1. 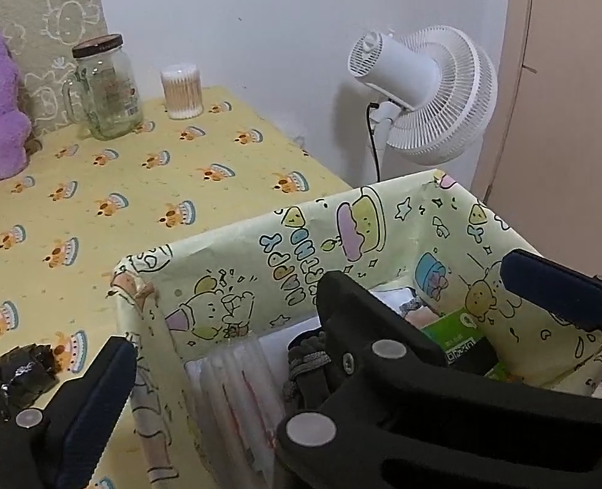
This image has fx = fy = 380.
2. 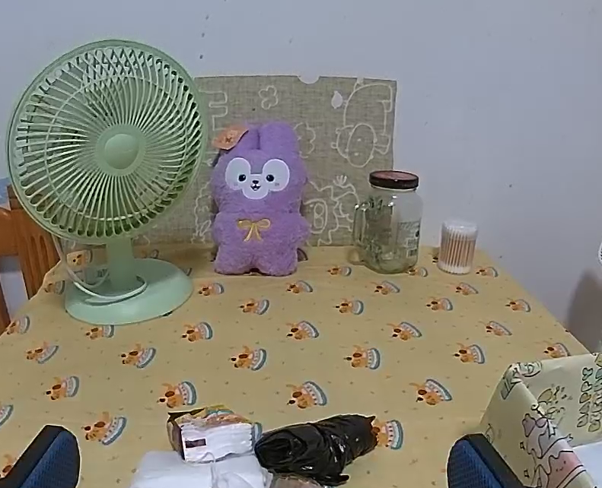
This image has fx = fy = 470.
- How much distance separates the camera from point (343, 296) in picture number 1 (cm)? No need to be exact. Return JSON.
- {"estimate_cm": 10}
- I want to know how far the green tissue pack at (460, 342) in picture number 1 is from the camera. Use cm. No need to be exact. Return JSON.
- {"estimate_cm": 19}
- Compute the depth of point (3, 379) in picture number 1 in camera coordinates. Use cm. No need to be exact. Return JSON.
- {"estimate_cm": 17}
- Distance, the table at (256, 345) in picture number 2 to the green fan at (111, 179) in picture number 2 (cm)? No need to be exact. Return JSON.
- {"estimate_cm": 23}
